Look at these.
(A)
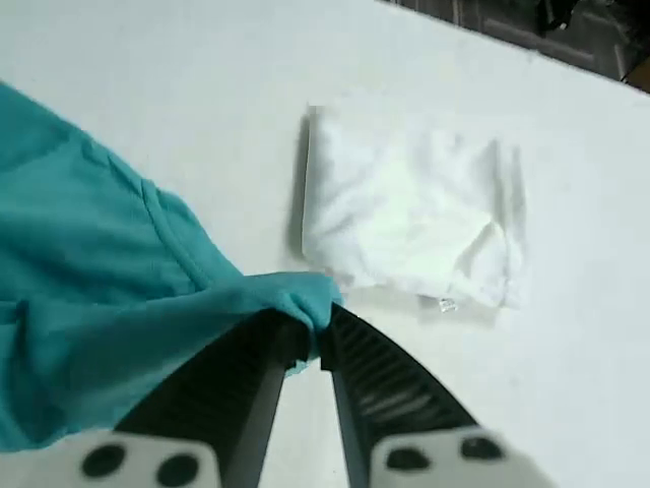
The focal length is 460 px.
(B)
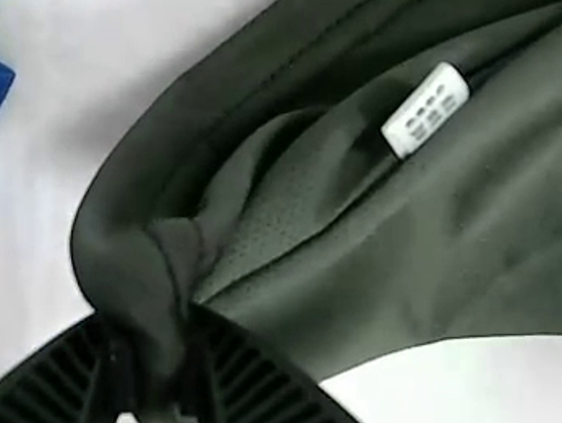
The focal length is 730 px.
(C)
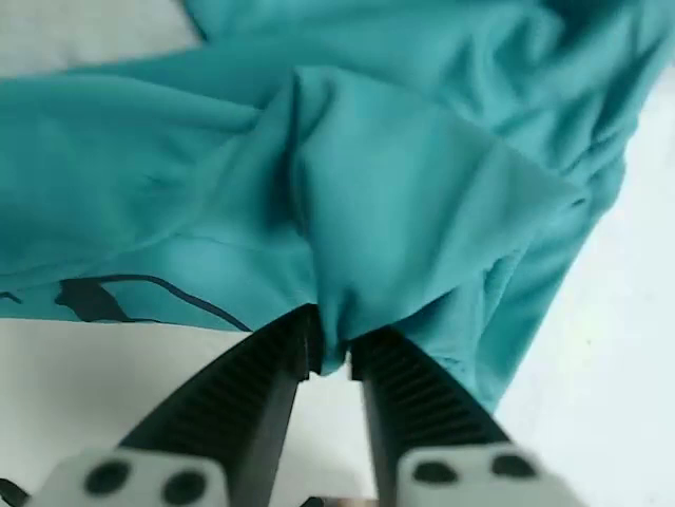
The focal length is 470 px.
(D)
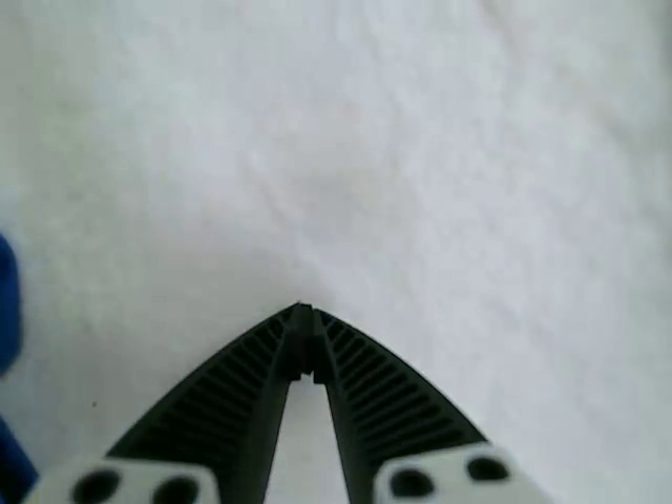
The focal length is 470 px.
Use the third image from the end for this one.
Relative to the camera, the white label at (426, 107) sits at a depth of 153 millimetres.
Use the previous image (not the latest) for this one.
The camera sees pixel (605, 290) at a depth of 185 millimetres.
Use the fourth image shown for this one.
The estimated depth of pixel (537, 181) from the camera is 110 millimetres.
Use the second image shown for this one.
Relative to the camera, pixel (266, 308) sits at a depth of 170 millimetres.
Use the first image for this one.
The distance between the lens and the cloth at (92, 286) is 239 millimetres.
